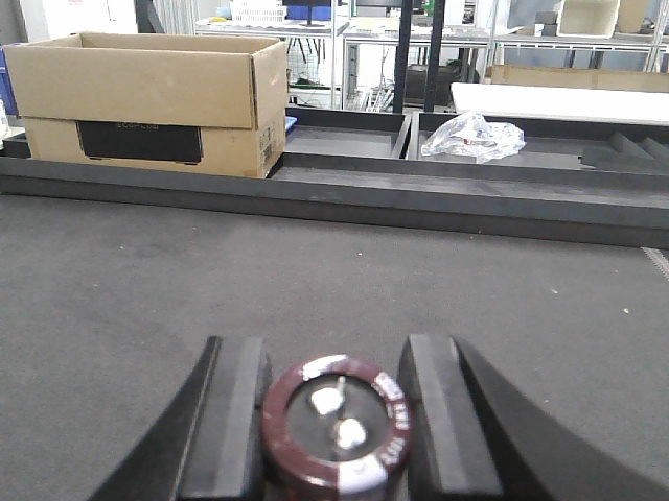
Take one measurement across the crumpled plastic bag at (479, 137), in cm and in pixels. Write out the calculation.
Actual size ~ 26.9 cm
Edge pixels: (431, 134), (524, 140)
Size in the image = sqrt((524 - 431)**2 + (140 - 134)**2) = 93 px
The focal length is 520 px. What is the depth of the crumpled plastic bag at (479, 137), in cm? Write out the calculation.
Depth = focal length * actual size / size in the image = 520 * 26.9 / 93 = 150.4 cm
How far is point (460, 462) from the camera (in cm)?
7.8
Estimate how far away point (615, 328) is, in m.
0.712
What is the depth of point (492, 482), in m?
0.075
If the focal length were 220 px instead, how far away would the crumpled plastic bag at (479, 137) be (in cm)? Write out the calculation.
Depth = focal length * actual size / size in the image = 220 * 26.9 / 93 = 63.6 cm
